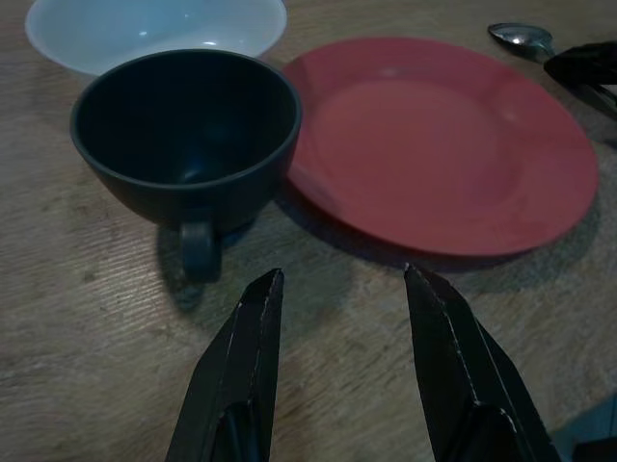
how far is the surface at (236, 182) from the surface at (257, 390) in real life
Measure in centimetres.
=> 9.1
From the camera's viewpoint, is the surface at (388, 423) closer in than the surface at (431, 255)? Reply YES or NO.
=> YES
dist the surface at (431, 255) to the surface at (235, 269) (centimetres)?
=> 10.1
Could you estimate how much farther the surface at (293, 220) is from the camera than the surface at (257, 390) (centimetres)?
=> 14.7
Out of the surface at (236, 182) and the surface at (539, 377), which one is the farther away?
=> surface at (539, 377)
